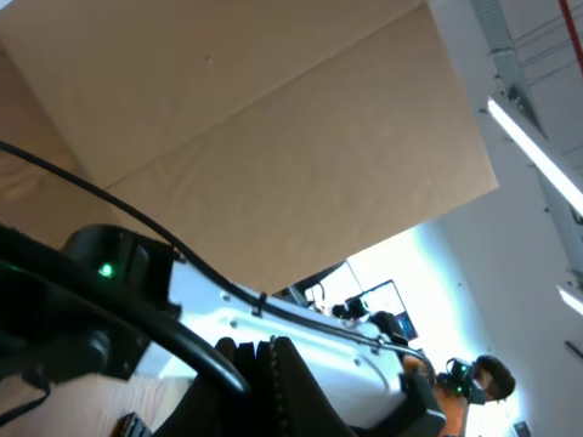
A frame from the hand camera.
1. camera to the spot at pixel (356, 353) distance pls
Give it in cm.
28.2cm
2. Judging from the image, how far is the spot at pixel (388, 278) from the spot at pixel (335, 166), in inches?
119.8in
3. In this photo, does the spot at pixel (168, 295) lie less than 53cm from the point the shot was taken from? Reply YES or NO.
YES
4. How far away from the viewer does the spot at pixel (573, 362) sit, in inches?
157.0in
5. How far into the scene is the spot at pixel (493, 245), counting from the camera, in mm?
3676mm
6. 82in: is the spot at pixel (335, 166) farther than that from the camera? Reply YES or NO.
NO
